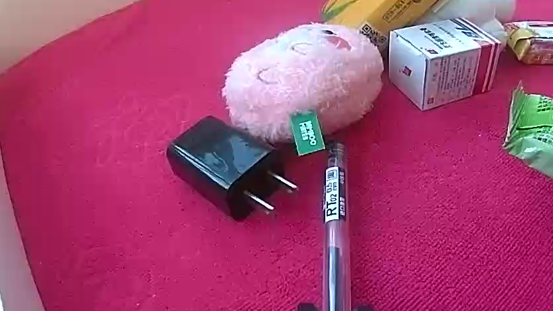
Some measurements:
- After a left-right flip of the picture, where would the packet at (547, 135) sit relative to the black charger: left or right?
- left
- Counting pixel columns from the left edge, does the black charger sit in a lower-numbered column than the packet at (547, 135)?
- yes
